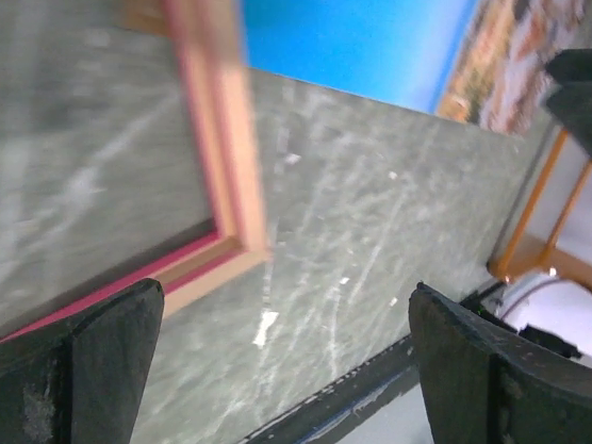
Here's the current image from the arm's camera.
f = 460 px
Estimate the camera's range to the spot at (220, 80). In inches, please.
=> Looking through the camera, the spot at (220, 80) is about 7.7 inches away.
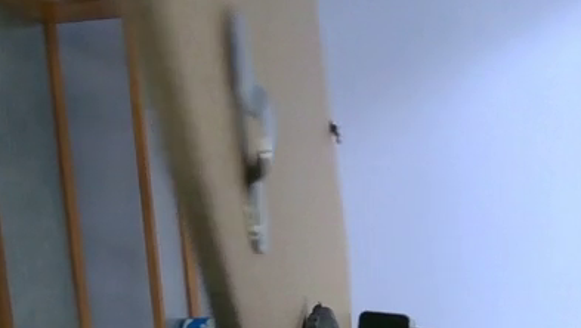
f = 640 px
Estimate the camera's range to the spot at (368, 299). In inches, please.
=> Looking through the camera, the spot at (368, 299) is about 33.2 inches away.
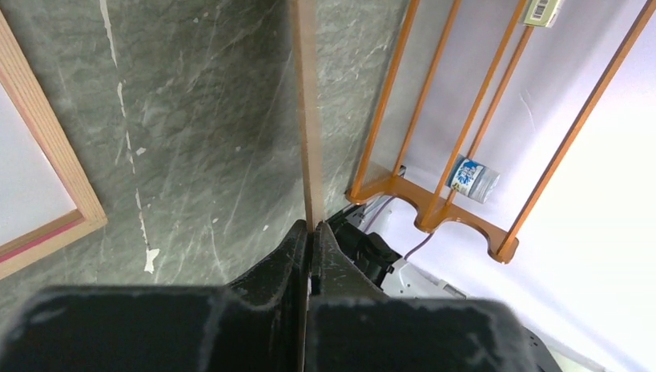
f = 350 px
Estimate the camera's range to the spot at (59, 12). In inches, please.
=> Looking through the camera, the spot at (59, 12) is about 8.5 inches away.
